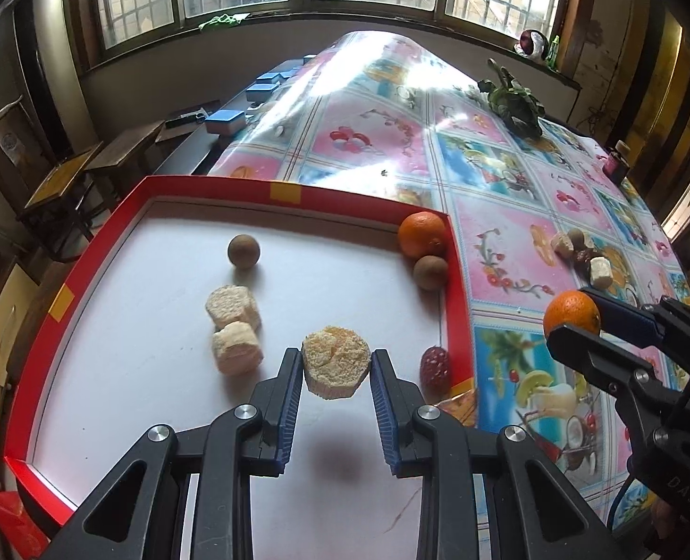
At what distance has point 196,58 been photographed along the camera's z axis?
3.101 ft

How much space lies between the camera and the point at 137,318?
154 mm

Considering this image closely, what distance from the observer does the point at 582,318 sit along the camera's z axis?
0.319 ft

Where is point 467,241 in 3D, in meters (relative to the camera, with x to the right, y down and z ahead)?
(0.105, -0.034, 0.232)

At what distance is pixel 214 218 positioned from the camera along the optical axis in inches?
8.37

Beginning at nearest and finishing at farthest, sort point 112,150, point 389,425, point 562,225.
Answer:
point 389,425, point 562,225, point 112,150

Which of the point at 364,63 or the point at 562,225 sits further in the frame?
the point at 364,63

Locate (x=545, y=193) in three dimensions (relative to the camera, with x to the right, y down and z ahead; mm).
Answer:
(259, -113, 297)

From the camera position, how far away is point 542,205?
0.28 metres

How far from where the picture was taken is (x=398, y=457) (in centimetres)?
6.7

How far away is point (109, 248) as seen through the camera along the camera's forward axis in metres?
0.17

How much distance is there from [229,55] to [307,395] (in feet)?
4.81

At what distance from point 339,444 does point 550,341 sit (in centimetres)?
11.2

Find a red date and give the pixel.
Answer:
(434, 368)

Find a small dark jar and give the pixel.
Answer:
(617, 155)

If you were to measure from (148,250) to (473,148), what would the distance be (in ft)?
1.27

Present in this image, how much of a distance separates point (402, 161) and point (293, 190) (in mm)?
149

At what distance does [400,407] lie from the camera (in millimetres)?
82

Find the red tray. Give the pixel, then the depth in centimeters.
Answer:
(290,193), 21.0 centimeters

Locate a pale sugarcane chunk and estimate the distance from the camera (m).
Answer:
[336, 361], 0.111 m

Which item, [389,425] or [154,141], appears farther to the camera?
[154,141]
